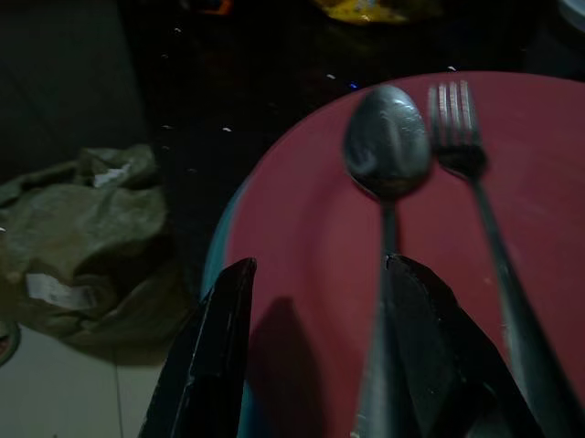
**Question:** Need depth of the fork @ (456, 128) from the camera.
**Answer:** That's 0.174 m.

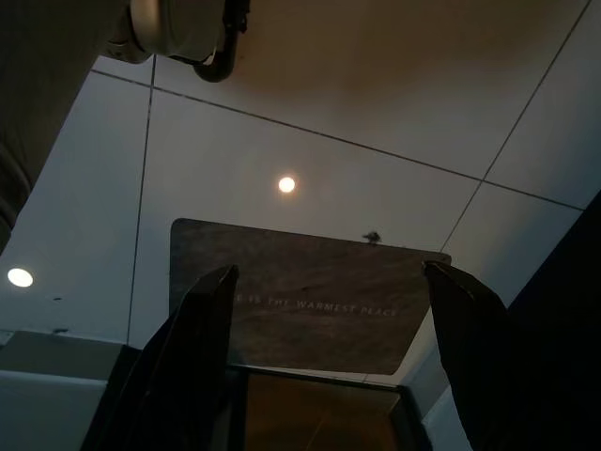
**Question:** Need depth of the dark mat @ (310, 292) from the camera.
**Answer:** That's 0.800 m.

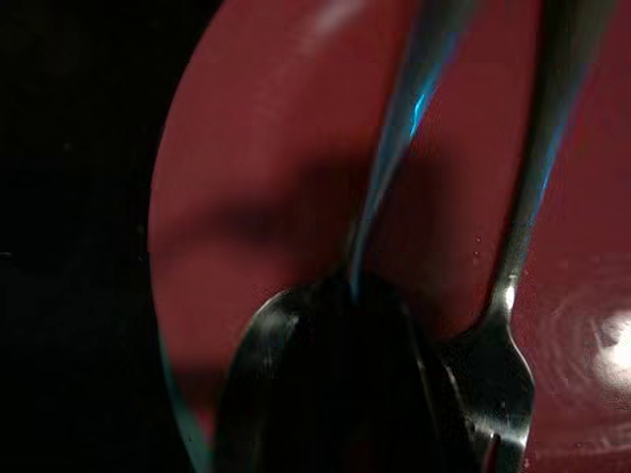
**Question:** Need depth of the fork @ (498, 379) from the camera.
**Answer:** That's 0.095 m.

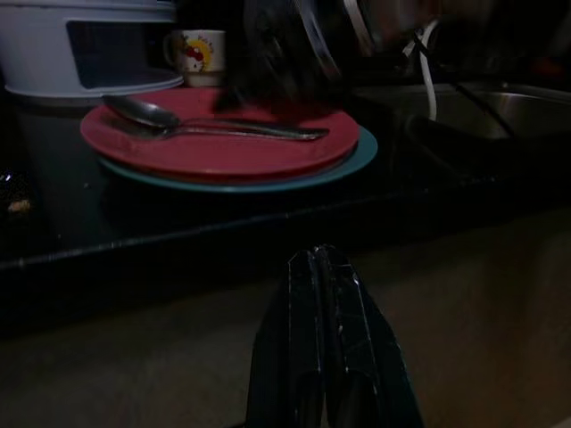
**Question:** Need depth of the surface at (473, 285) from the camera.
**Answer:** That's 0.391 m.

